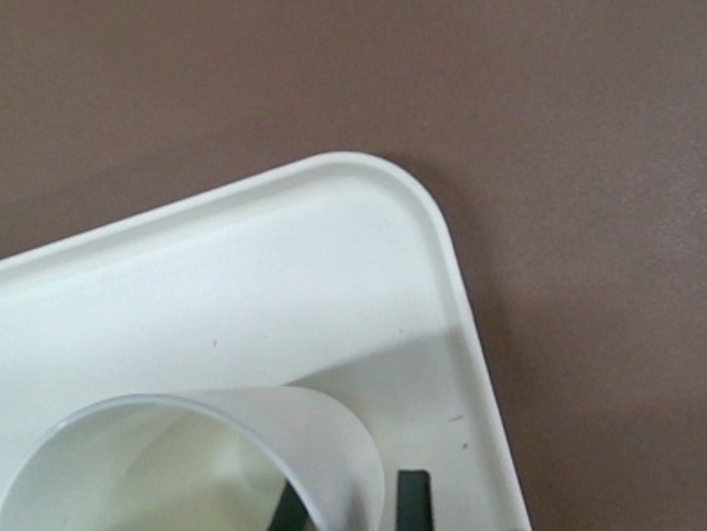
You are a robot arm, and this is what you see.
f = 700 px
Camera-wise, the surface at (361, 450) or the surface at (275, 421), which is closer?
the surface at (275, 421)
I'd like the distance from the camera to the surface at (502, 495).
20.2cm
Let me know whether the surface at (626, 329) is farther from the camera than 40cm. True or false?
false
